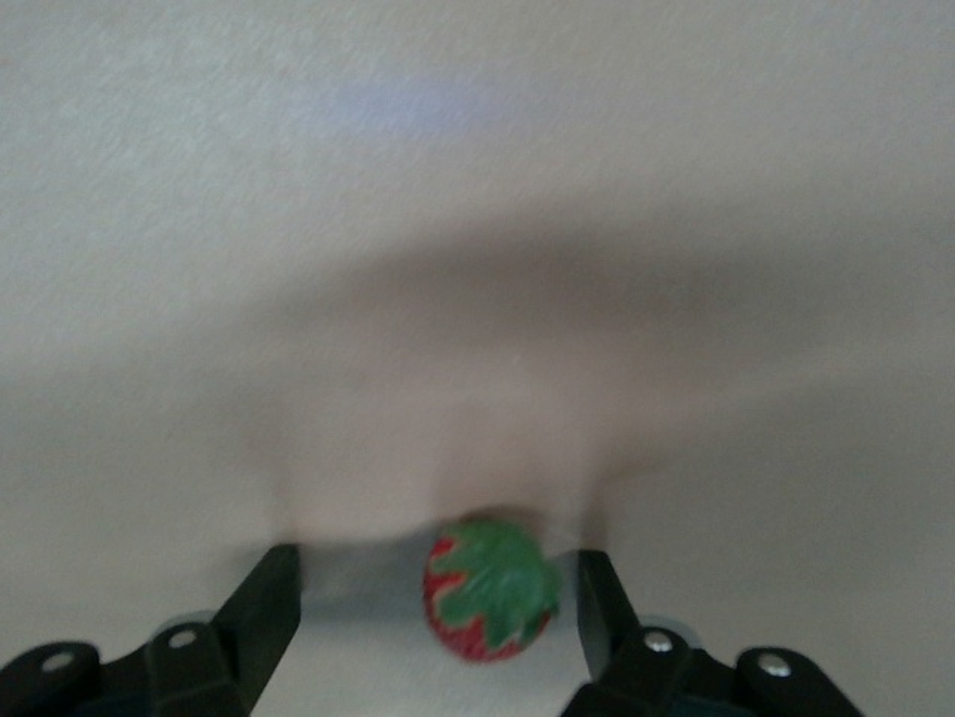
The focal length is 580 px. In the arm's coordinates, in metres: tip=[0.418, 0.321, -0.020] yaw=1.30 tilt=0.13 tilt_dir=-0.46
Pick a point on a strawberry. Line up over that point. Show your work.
Strawberry: at (493, 589)
Going straight down, the gripper lands at: (443, 571)
Offset right in the image: about 0.014 m
Offset up in the image: about 0.015 m (as if seen from straight overhead; perspective puts the point's pixel below the landing spot)
Image right, in the arm's axes = (cos(yaw), sin(yaw)) = (cos(1.30), sin(1.30)) = (0.267, 0.964)
Image up, in the arm's axes = (-sin(yaw), cos(yaw)) = (-0.964, 0.267)
Move = offset right * image right + offset up * image up = 0.014 * (0.267, 0.964) + 0.015 * (-0.964, 0.267) = (-0.011, 0.018) m
Goal = tip + move = (0.418, 0.321) + (-0.011, 0.018) = (0.407, 0.339) m
Distance to move = sqrt((-0.011)^2 + 0.018^2) = 0.021 m
Lined up already (within 0.02 m)? 0.021 >= 0.02, so no
